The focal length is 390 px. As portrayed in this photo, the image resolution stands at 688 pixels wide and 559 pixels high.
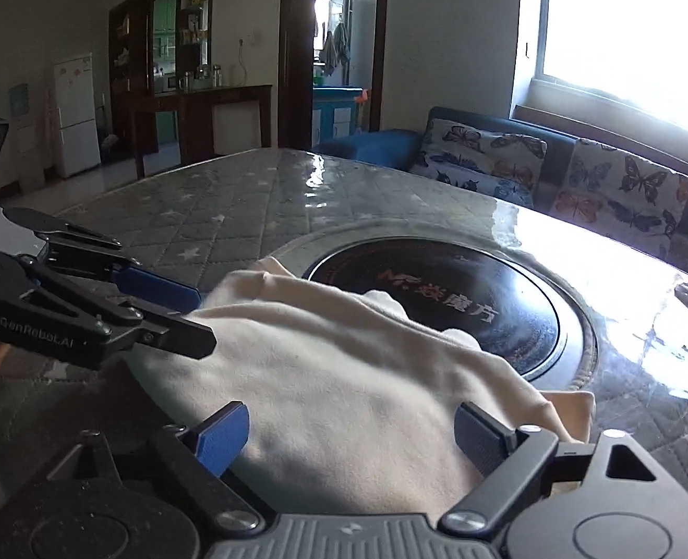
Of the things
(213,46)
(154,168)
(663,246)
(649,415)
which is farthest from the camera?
(154,168)

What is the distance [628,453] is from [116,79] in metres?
5.322

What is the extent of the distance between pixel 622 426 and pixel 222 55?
3.420 meters

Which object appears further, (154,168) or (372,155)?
(154,168)

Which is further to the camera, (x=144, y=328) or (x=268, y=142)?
(x=268, y=142)

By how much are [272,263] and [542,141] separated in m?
1.709

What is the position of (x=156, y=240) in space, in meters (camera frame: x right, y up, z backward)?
(-0.216, 0.048, -0.412)

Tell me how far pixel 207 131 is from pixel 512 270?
317.0 cm

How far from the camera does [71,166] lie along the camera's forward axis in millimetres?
3428

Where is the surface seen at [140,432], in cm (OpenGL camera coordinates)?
(-11.7, -8.5, -18.7)

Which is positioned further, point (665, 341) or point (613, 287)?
point (613, 287)

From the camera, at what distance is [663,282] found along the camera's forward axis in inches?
15.17

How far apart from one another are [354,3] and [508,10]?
2692 mm

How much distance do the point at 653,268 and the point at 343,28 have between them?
4.261m

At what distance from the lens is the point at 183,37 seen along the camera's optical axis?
2996 mm

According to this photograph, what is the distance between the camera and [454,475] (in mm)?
147

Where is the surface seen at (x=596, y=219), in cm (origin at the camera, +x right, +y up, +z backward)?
(110.3, 28.7, -142.9)

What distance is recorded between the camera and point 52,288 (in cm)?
14.1

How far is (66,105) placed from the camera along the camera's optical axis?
121.80 inches

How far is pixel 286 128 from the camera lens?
2724 mm

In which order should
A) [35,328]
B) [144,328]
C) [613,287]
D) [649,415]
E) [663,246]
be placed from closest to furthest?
[35,328] < [144,328] < [649,415] < [613,287] < [663,246]

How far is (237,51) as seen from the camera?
8.636 feet

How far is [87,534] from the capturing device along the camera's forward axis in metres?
0.040
